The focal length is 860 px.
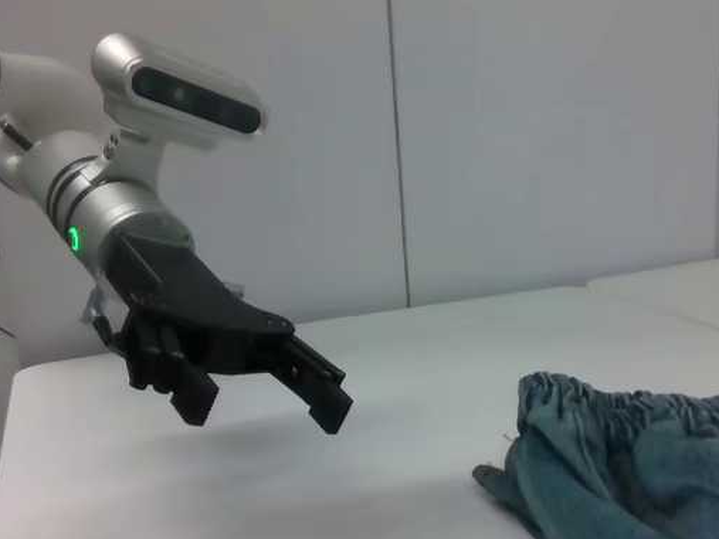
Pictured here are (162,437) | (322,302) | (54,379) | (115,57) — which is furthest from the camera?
(322,302)

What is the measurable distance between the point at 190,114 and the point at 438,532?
26.6 cm

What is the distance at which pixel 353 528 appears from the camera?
0.451 meters

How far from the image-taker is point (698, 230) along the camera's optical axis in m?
1.008

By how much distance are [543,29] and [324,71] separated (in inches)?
9.47

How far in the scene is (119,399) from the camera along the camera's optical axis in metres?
0.693

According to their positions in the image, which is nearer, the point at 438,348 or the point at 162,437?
the point at 162,437

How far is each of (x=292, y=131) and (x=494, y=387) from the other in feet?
1.151

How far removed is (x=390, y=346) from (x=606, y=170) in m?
0.353

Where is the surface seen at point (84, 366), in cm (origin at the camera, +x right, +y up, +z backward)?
(-25.3, -9.0, -79.4)

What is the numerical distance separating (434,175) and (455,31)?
0.474 ft

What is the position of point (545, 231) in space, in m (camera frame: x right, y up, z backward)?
(0.206, 0.042, -0.952)

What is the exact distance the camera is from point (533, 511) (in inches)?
16.83

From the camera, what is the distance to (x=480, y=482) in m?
0.485

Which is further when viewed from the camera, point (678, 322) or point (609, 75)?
point (609, 75)

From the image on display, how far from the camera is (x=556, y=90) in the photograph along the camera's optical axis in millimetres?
924

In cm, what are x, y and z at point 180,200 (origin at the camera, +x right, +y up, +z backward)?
(-17.3, 6.7, -83.9)

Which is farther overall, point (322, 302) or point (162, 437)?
point (322, 302)

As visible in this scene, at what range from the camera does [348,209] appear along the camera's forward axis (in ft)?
2.904

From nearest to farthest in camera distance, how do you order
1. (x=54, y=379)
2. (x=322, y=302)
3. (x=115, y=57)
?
(x=115, y=57) → (x=54, y=379) → (x=322, y=302)

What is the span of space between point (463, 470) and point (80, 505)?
0.747ft

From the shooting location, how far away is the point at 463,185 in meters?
0.915

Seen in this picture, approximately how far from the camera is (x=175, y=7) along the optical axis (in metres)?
0.803
